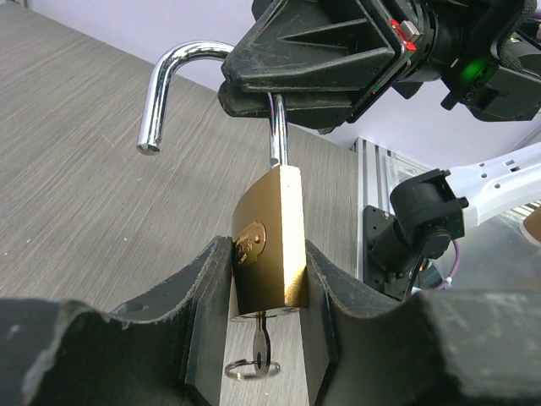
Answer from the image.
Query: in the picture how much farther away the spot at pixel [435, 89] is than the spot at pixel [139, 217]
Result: 0.224 meters
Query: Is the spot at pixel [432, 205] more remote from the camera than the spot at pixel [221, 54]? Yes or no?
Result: yes
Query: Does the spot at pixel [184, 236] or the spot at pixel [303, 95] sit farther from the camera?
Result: the spot at pixel [184, 236]
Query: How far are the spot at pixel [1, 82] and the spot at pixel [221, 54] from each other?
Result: 0.491 meters
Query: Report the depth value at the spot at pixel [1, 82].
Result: 0.461 meters
